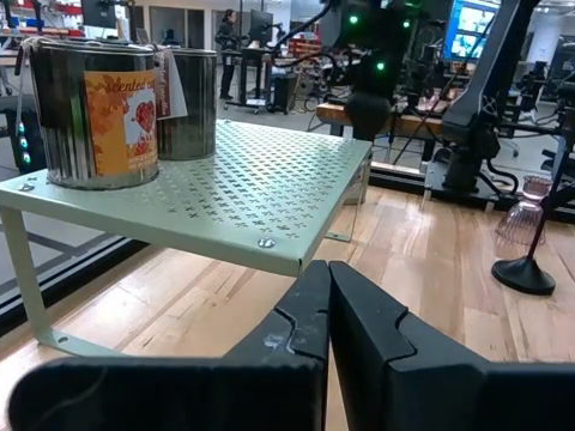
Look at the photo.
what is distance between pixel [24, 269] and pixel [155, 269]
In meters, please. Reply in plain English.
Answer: Taking depth into account, pixel [24, 269] and pixel [155, 269] are 0.144 meters apart.
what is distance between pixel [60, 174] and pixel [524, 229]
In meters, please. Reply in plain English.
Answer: Taking depth into account, pixel [60, 174] and pixel [524, 229] are 0.593 meters apart.
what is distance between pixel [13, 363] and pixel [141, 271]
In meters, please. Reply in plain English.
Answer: Taking depth into account, pixel [13, 363] and pixel [141, 271] are 0.148 meters apart.
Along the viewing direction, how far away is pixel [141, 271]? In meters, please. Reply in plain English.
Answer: From the lens, pixel [141, 271] is about 0.430 meters away.
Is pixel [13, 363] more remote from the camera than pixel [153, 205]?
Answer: yep
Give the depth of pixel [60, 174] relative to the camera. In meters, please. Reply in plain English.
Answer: The depth of pixel [60, 174] is 0.262 meters.
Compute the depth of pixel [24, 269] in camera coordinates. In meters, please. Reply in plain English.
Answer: The camera sees pixel [24, 269] at a depth of 0.304 meters.
